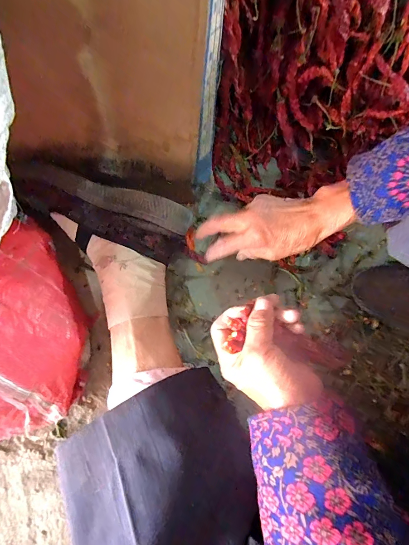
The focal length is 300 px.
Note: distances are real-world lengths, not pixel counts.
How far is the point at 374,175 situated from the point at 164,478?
0.311m

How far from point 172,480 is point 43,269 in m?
0.242

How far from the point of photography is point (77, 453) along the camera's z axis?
0.257 metres

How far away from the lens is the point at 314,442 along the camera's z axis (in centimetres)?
20.9

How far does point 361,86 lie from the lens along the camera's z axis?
0.388m

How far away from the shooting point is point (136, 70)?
27.6cm

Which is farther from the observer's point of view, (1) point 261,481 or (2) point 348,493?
(1) point 261,481

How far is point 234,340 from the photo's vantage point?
0.881 feet

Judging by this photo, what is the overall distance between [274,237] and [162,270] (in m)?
0.129

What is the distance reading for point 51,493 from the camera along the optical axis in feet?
0.982

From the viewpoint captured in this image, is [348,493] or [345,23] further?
[345,23]

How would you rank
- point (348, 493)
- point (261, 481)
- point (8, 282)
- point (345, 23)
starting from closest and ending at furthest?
1. point (348, 493)
2. point (261, 481)
3. point (8, 282)
4. point (345, 23)

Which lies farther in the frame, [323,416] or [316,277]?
[316,277]

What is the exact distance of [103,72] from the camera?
0.280 m

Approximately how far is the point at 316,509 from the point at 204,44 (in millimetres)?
360

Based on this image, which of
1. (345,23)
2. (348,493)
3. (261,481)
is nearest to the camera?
(348,493)

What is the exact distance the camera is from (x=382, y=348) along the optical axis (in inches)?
14.13

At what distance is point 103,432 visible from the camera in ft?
0.837

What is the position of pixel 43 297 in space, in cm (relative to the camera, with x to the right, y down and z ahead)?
(-16.6, 2.6, 30.6)

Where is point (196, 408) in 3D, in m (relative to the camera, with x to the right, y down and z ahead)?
(-0.008, 0.125, 0.272)

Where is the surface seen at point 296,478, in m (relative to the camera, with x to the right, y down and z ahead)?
(0.064, 0.142, 0.205)

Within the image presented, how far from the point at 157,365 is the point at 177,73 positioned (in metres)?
0.273

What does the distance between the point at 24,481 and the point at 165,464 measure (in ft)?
0.576
